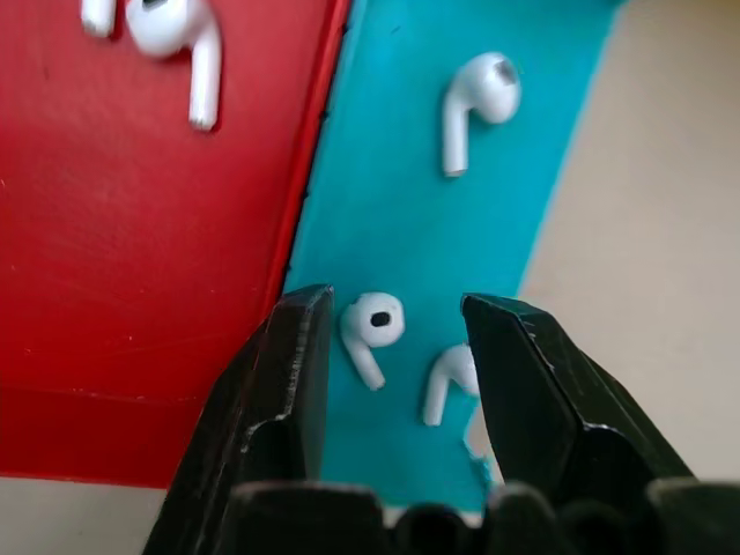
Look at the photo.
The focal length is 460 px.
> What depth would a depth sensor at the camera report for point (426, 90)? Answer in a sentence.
The camera is 11.2 cm from point (426, 90).
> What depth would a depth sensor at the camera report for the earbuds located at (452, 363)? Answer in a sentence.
The camera is 12.6 cm from the earbuds located at (452, 363).
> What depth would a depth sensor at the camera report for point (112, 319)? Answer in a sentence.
The camera is 11.3 cm from point (112, 319).
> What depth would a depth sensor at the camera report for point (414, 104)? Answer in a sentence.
The camera is 11.3 cm from point (414, 104).
